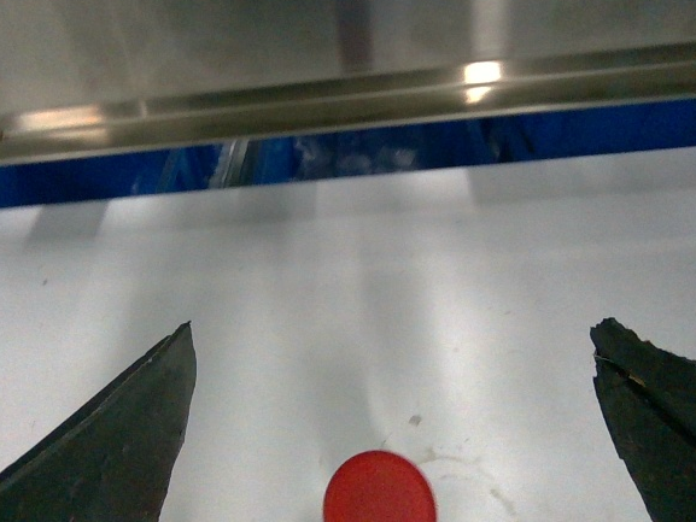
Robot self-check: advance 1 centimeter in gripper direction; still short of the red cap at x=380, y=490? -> yes
